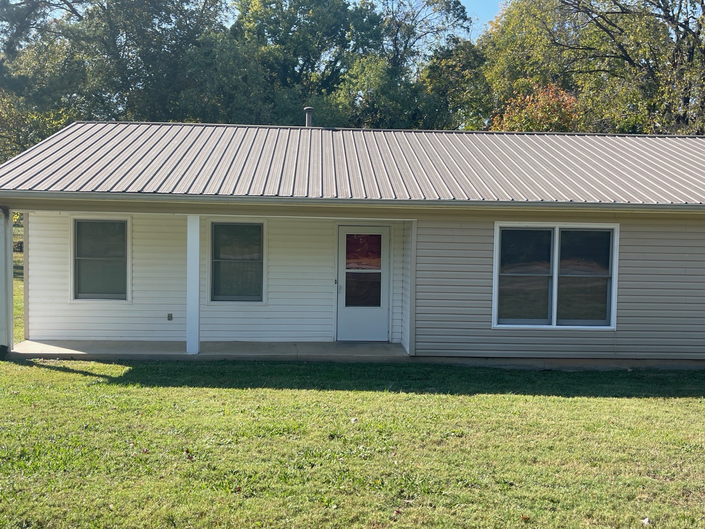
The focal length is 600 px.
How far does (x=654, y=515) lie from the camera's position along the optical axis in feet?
12.9

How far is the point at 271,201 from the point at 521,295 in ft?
12.6

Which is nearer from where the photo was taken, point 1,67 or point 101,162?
point 101,162

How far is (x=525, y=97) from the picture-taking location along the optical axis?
2347 centimetres

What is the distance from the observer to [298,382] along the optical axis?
7363 millimetres

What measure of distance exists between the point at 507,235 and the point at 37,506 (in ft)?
22.3

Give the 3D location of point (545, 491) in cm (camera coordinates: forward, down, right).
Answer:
(424, 159, 135)

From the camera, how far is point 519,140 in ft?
37.9

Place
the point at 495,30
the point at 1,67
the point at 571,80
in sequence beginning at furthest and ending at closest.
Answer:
the point at 495,30, the point at 571,80, the point at 1,67

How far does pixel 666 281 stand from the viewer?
28.6ft

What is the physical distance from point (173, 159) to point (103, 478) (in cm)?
616

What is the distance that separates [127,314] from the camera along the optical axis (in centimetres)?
970

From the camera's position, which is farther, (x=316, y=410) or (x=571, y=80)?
(x=571, y=80)

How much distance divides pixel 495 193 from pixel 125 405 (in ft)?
17.8

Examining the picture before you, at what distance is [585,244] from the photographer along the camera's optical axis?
28.7ft

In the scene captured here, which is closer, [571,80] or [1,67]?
[1,67]

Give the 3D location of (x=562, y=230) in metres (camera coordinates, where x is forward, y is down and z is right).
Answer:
(8.76, -0.49, 3.04)

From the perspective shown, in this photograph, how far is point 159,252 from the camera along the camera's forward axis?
9.68 metres

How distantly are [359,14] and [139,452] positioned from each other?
31744mm

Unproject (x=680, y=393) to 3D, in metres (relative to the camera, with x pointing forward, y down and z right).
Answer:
(7.24, 1.55, 3.93)

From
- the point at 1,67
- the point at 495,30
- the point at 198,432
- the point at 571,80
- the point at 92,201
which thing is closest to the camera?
the point at 198,432

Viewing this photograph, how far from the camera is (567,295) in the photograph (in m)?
8.80

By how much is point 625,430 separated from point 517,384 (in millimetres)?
2014
